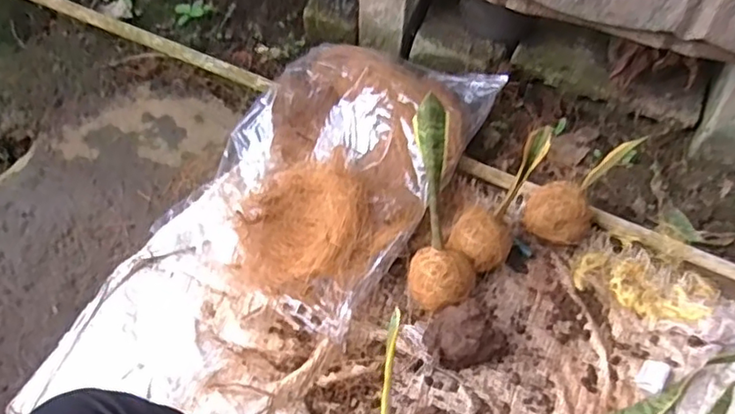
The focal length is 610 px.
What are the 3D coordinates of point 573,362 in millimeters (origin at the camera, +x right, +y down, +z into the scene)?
(258, 195, 762)

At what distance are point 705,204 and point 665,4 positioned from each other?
0.36m

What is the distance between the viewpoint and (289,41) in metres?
1.06

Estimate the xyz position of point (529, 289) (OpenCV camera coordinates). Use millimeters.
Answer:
(217, 110, 816)

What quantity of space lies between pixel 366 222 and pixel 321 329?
146 millimetres

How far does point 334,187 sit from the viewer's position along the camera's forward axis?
754 mm

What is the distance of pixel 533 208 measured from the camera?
2.689ft

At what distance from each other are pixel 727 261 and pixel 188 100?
832mm

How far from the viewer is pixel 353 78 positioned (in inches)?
34.16

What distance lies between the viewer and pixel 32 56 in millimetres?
1027

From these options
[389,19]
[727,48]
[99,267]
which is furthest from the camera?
[389,19]

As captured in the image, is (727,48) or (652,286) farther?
(652,286)

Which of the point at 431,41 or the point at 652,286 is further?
the point at 431,41

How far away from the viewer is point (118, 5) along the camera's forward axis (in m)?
1.07

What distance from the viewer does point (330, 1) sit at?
1021 mm

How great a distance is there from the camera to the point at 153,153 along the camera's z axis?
2.996 feet

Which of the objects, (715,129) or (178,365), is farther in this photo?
(715,129)

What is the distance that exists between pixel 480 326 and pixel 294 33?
622 millimetres

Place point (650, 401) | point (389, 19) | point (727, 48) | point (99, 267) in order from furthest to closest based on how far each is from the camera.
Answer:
point (389, 19) → point (99, 267) → point (650, 401) → point (727, 48)

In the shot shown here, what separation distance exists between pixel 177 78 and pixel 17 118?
0.25 m

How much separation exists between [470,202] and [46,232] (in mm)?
592

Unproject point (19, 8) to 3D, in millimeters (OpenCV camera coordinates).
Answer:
(-599, -343, 1049)

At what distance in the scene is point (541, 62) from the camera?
3.196 ft
